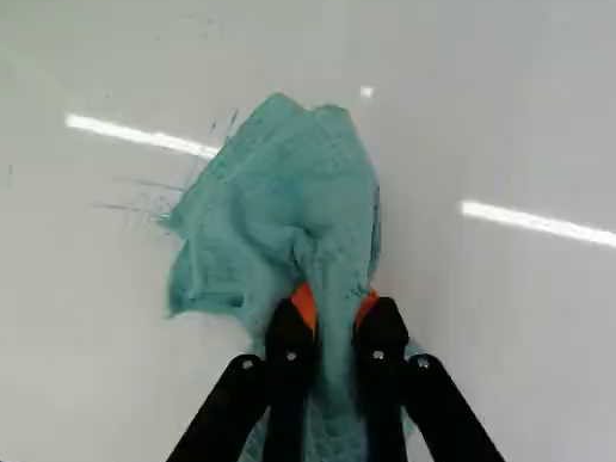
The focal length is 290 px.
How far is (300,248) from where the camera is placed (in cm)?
15.1

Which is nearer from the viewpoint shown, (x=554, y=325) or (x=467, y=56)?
(x=554, y=325)

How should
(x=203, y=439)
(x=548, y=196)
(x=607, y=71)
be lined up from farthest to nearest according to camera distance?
(x=607, y=71) → (x=548, y=196) → (x=203, y=439)

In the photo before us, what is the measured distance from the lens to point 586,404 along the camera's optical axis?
0.168 meters

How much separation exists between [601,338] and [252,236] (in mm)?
249

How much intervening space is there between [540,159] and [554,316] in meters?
0.122

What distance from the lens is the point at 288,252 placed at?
0.527ft

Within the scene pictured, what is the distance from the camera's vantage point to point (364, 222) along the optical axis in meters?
0.140

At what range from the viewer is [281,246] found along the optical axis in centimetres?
16.2

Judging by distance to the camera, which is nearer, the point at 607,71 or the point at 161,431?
the point at 161,431

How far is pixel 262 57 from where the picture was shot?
0.258m

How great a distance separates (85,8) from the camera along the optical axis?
0.949 feet

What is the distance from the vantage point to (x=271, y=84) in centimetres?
25.0

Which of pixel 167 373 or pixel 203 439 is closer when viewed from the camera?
pixel 203 439

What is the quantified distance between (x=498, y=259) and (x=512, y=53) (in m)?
0.185

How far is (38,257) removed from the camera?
231 mm

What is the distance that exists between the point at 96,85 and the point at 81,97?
16mm

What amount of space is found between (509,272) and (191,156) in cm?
26.0

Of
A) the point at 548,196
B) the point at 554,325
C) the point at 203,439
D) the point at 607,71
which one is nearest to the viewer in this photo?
the point at 203,439

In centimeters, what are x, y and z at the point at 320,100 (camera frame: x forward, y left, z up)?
(24.2, -1.1, 10.9)

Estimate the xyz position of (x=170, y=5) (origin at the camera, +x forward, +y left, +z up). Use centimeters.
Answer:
(28.1, 12.7, 21.0)

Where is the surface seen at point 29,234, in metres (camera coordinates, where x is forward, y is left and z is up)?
(0.237, 0.216, -0.003)

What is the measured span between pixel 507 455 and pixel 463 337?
78mm
